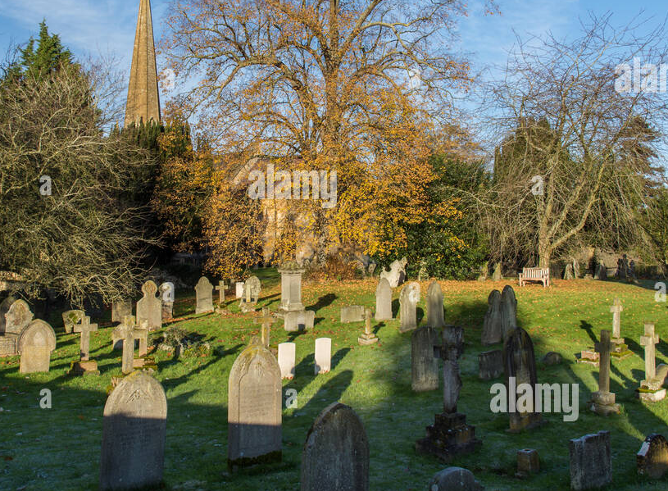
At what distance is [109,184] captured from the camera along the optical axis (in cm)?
2185

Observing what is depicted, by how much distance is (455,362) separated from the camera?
8.63m

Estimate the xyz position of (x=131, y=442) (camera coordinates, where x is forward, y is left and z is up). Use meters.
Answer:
(6.33, 2.21, -2.14)

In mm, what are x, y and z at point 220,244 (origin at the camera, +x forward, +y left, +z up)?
(21176, 4141, 43)

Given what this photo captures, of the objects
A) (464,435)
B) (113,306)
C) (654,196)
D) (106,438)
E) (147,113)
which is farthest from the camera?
(147,113)

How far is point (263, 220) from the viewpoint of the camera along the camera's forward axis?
2161 centimetres

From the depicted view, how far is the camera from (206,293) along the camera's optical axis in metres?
20.1

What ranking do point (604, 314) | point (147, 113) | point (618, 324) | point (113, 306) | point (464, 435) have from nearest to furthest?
point (464, 435), point (618, 324), point (604, 314), point (113, 306), point (147, 113)

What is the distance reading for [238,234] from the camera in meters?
21.0

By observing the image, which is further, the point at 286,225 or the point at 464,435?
the point at 286,225

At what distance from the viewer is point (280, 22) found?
20640mm

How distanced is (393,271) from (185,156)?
1133cm

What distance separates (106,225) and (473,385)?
1299cm

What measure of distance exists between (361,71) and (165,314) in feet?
36.8

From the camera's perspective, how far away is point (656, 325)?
1549 centimetres

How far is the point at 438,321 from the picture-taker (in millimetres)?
15724

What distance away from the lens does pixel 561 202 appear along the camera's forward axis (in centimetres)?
2407

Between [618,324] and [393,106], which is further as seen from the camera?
[393,106]

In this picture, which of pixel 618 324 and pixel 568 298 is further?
pixel 568 298

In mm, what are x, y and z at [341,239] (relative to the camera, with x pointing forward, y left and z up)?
(21673, -236, 230)

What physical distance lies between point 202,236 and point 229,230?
7520mm

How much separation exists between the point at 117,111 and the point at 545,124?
18692 millimetres

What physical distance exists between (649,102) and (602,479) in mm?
18721
